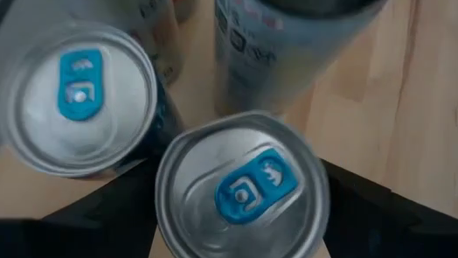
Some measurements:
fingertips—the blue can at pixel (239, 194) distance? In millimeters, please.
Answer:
28
